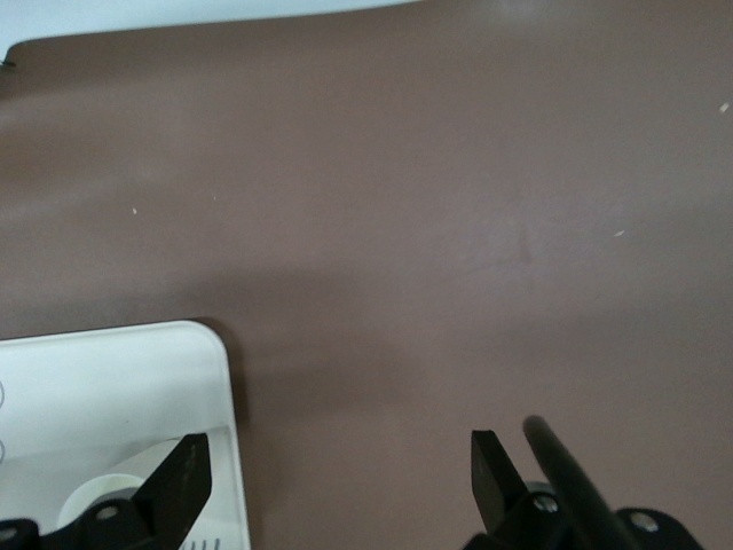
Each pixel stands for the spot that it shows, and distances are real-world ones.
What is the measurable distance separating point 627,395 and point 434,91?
0.942 feet

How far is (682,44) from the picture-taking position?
1.135 feet

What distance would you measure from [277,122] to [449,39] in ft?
0.492

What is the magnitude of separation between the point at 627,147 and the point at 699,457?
0.256 meters

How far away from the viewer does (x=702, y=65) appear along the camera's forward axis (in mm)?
346

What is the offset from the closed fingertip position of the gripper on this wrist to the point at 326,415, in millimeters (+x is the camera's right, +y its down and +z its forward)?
(-23, 51, 190)

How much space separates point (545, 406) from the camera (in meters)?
0.353

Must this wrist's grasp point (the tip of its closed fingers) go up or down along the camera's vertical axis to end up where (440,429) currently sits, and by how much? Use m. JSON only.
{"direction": "down", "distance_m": 0.062}

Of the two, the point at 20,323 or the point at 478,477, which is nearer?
the point at 478,477

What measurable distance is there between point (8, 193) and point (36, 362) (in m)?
0.137

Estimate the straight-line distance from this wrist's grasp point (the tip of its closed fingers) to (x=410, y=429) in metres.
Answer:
0.204

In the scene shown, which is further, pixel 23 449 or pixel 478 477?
pixel 23 449

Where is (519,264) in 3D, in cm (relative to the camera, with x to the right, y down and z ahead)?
(11.9, -1.0, 35.0)

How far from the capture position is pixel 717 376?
35.2 cm

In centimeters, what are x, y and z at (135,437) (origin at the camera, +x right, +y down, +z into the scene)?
(-18.6, 12.8, 35.0)

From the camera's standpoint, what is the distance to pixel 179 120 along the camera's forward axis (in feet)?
1.144

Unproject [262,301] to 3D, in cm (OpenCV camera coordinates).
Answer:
(-8.4, 2.0, 35.1)

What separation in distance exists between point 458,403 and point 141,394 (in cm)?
25.2

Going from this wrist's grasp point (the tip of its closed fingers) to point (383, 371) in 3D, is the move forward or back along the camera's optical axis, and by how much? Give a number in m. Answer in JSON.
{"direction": "forward", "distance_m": 0.189}

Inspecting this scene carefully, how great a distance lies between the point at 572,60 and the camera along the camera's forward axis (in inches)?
13.64

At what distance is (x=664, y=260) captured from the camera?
350mm

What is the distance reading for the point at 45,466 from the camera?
1.148 ft

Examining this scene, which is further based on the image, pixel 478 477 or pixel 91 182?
pixel 91 182

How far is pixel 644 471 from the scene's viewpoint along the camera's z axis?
35.4cm

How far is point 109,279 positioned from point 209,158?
125 mm
